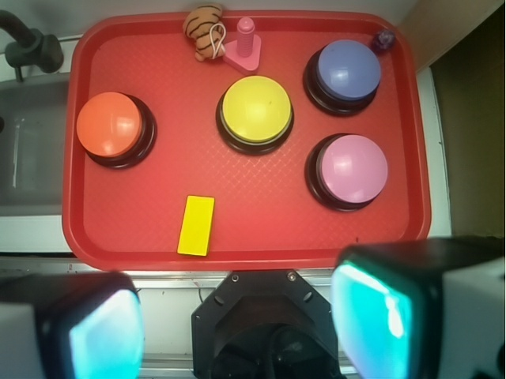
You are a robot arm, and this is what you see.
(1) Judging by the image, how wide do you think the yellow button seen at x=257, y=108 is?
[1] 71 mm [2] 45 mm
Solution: [1] 71 mm
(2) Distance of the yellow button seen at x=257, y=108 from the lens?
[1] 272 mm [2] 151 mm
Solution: [1] 272 mm
